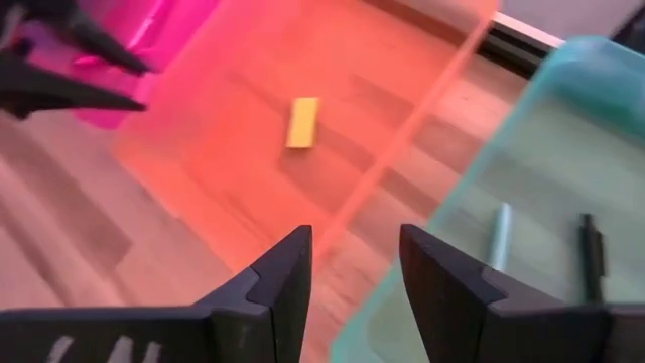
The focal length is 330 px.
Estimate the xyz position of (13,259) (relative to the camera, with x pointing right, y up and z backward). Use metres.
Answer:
(-0.321, -0.078, -0.328)

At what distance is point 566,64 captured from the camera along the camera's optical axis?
0.707ft

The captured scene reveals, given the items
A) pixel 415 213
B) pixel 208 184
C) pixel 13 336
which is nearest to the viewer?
pixel 13 336

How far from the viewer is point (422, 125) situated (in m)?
0.27

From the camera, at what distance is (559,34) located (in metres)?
0.27

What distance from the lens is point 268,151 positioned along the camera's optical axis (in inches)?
11.72

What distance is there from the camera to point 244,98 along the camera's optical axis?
0.32 m

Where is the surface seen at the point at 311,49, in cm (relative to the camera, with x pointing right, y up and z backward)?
(-1.7, 12.7, -31.2)

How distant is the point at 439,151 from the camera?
266 millimetres

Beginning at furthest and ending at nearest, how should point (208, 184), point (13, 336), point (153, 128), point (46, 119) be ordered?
point (46, 119) > point (153, 128) > point (208, 184) > point (13, 336)

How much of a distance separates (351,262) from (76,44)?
0.26 metres

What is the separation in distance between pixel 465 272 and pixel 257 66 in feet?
0.99

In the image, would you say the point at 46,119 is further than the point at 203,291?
Yes

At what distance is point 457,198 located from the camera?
25.4 cm

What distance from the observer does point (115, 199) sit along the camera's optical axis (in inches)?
12.64

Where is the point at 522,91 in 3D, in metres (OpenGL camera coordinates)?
(0.157, 0.074, -0.263)

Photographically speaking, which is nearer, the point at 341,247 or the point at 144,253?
the point at 341,247

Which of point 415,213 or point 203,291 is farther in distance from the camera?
point 203,291

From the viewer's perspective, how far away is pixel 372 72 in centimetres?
29.3

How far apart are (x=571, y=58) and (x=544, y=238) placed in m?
0.12

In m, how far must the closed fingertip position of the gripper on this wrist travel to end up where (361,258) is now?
0.16

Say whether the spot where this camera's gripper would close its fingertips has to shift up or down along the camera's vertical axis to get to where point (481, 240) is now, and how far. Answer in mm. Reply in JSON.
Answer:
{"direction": "down", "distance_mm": 25}

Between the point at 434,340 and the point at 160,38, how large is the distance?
40.1cm

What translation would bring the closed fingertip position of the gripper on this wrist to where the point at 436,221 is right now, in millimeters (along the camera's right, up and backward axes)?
(73, -12, -144)

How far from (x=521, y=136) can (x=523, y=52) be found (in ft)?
0.22

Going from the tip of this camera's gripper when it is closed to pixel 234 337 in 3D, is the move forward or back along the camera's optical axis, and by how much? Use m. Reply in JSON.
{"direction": "back", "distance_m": 0.068}

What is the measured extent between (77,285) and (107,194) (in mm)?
90
